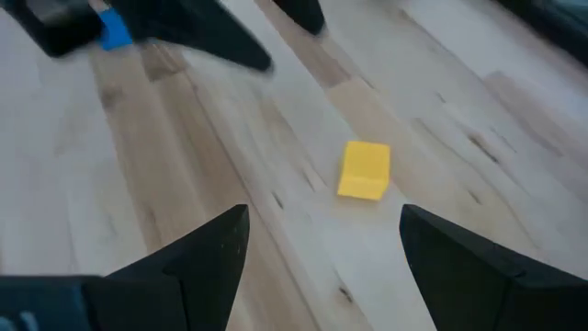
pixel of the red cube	no red cube in view
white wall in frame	no
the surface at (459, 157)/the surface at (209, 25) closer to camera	surface at (209, 25)
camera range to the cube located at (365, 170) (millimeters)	193
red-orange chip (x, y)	red-orange chip not found
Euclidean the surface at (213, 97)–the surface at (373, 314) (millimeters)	208
